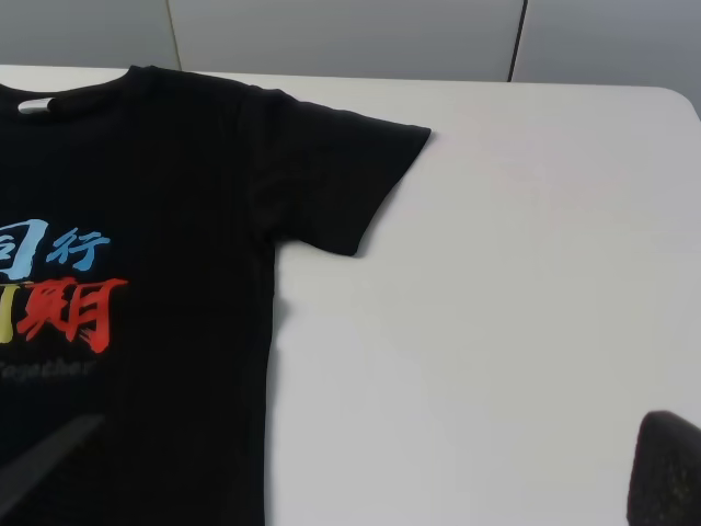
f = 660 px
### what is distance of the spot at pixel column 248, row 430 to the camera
about 400 mm

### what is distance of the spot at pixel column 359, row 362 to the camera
about 434 mm

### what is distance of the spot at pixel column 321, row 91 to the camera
about 631 mm

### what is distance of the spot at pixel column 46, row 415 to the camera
about 407 mm

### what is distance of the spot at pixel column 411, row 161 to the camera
about 563 mm

